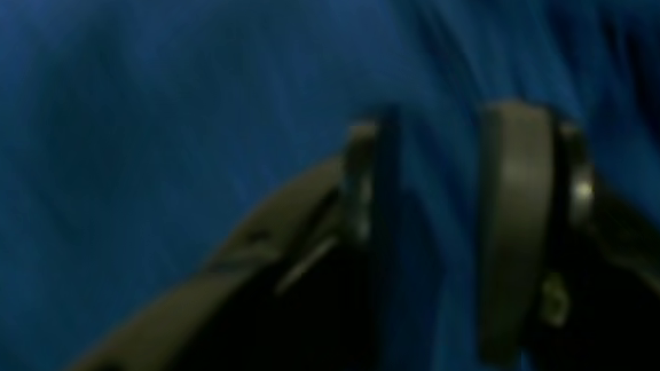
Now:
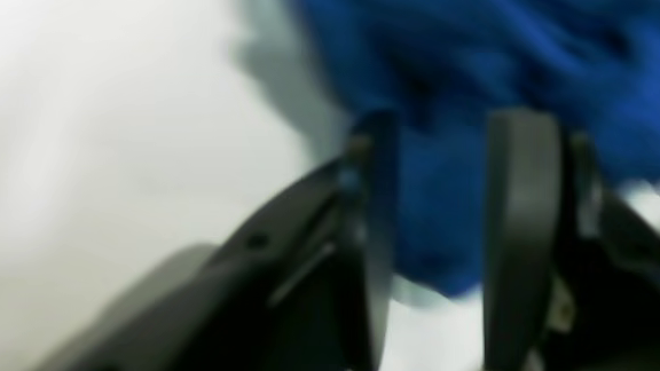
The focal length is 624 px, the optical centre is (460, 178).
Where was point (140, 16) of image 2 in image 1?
out of view
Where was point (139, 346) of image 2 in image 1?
on the gripper
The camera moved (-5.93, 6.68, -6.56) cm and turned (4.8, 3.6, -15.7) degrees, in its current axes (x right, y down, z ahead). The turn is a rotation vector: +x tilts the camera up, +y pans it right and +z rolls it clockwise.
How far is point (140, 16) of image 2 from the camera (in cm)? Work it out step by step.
Match in image 1: out of view, so can't triangulate
Depth by eye ~ 16.3 cm
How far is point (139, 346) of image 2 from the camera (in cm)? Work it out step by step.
Match in image 1: it moves with the camera, so can't triangulate
Depth by eye ~ 6.4 cm
